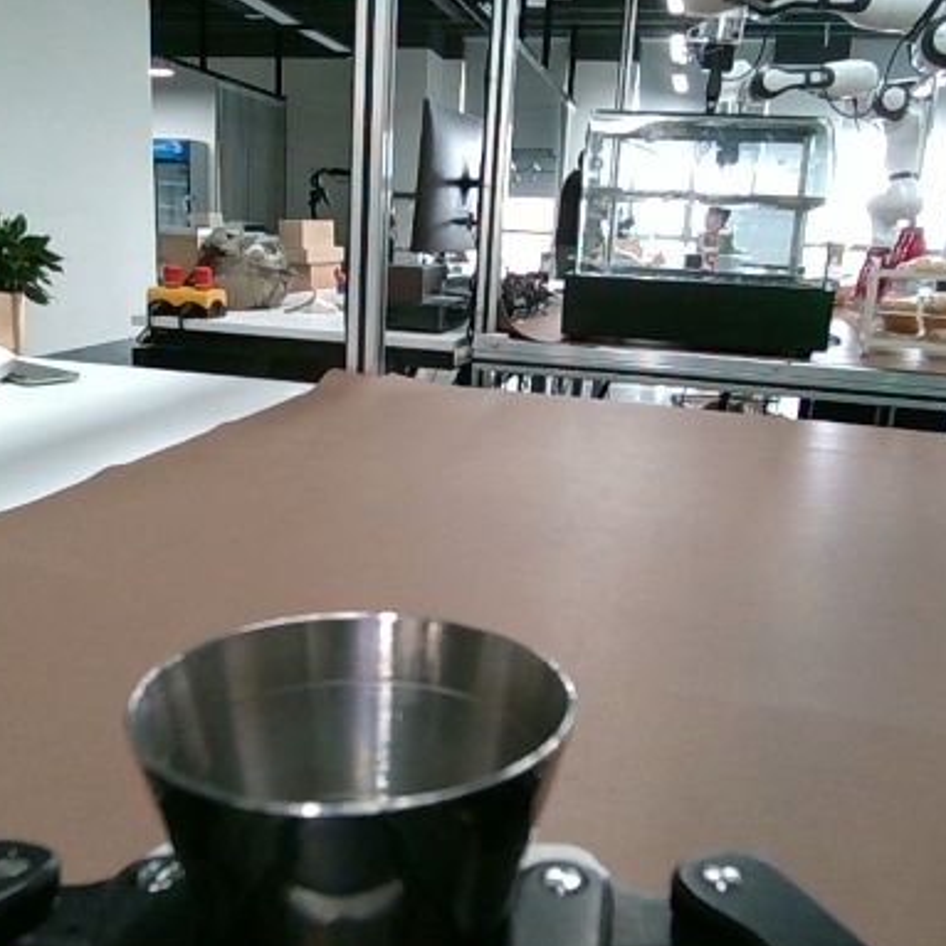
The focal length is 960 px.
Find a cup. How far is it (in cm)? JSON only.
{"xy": [351, 766], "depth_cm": 18.5}
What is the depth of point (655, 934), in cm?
13.7
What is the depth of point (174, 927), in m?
0.133
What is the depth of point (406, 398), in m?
1.121
